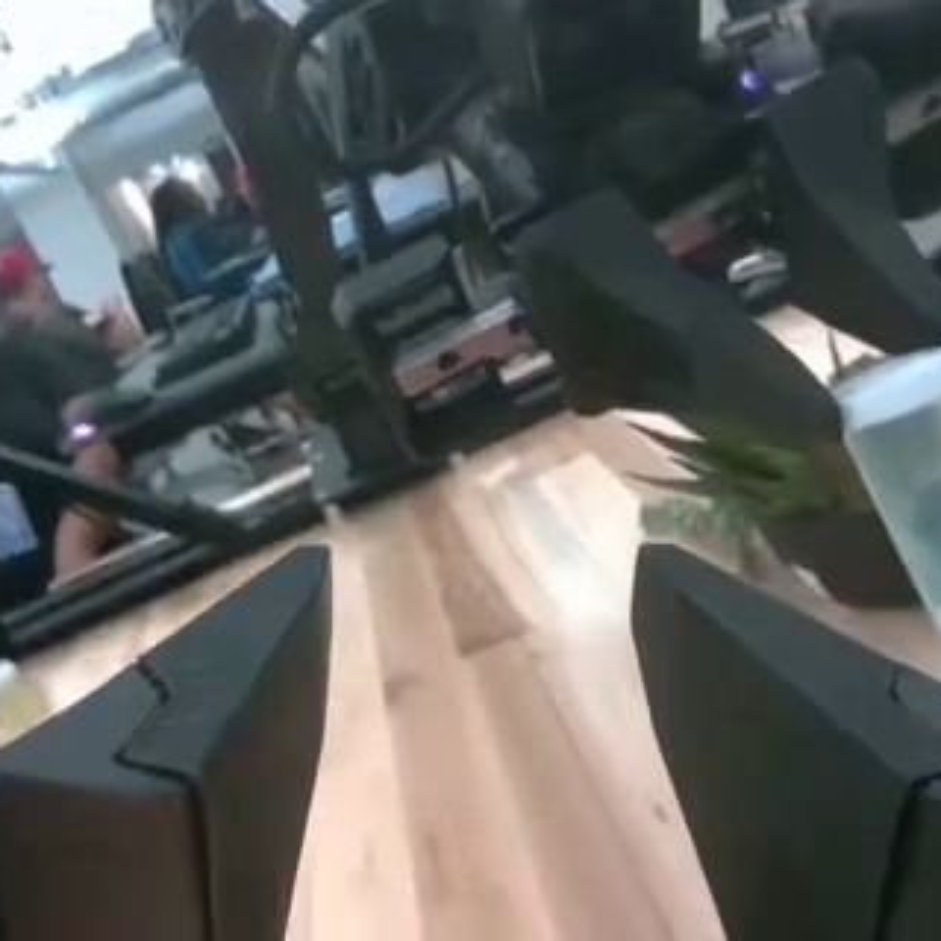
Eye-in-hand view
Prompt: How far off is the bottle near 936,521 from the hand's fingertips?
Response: I'd put it at 117 millimeters.

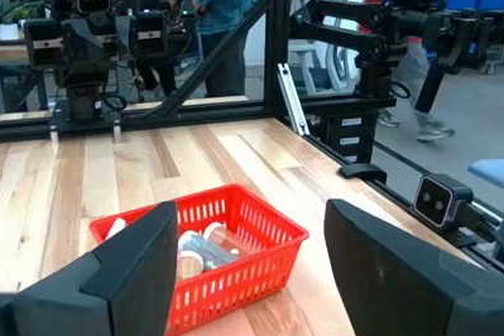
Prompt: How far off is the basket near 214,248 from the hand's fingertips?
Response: I'd put it at 263 millimeters.

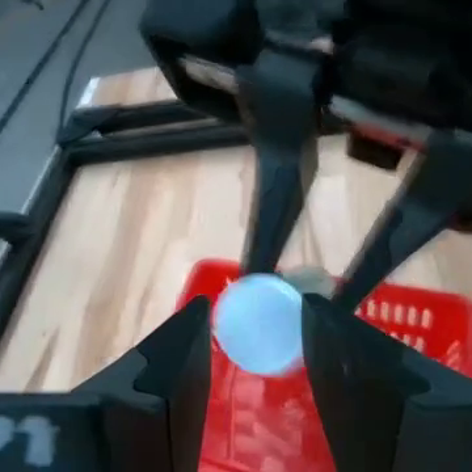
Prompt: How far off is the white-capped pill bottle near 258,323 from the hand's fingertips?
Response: I'd put it at 9 millimeters.

